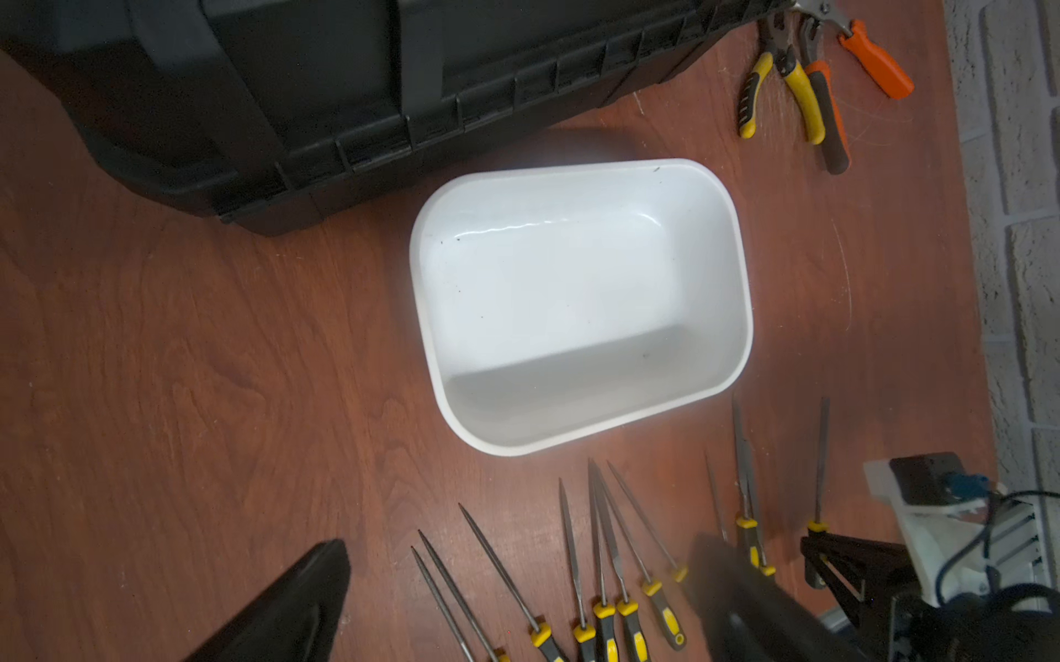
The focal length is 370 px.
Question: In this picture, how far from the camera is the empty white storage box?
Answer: 0.252 metres.

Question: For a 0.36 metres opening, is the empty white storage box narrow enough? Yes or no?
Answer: Yes.

